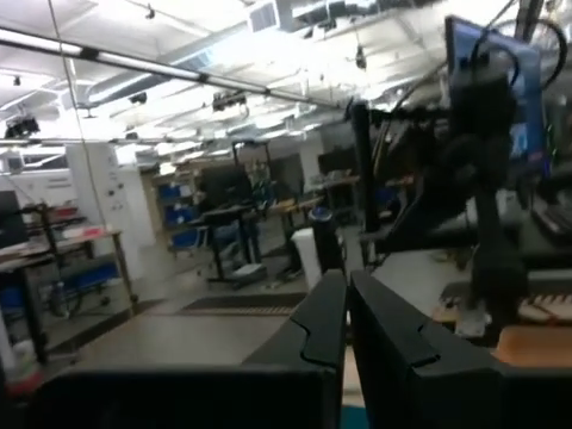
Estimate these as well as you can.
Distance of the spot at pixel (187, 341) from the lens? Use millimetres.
Close to 3278 mm.
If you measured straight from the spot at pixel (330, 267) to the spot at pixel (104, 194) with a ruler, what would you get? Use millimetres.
It comes to 4304 mm.
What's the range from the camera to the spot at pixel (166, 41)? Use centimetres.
About 391.7 cm.
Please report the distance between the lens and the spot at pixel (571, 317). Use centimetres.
That's 66.5 cm.
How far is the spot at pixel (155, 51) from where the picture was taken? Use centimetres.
Depth: 395.7 cm.
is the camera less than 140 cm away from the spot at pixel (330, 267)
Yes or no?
No
